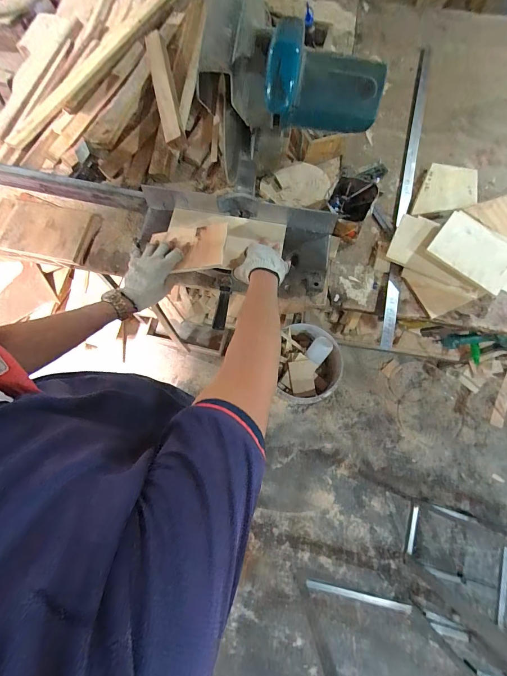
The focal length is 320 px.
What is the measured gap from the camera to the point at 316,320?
51.29 inches

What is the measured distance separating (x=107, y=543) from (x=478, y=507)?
160.1 centimetres

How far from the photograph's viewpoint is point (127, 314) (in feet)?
1.93

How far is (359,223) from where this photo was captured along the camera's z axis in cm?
72.7

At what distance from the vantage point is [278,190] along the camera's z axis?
83.8 centimetres

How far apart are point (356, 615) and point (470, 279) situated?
1.22 meters

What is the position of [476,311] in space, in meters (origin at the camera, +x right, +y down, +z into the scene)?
(0.511, -0.061, 0.730)

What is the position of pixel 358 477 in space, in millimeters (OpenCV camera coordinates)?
(434, 575, 1313)

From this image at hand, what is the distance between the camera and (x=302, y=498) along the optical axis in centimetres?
128.6

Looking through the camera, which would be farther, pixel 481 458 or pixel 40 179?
pixel 481 458

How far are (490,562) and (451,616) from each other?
25.4cm

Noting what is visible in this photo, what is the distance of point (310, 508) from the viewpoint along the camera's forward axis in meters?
1.28

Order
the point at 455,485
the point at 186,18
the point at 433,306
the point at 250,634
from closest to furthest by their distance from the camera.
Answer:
1. the point at 433,306
2. the point at 186,18
3. the point at 250,634
4. the point at 455,485

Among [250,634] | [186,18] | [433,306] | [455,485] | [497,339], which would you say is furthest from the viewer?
[455,485]

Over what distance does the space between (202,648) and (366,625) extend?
141.6 centimetres

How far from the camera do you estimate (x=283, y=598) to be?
117.6 centimetres

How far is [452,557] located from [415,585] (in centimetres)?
17.9

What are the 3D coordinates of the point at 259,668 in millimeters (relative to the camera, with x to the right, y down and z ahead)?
(22, 1151, 1111)

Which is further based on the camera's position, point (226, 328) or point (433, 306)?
point (226, 328)

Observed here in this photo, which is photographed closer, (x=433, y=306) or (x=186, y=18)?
(x=433, y=306)

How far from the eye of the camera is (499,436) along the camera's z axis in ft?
4.36

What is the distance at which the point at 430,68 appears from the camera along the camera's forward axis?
87.7cm

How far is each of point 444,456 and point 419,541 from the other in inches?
13.63
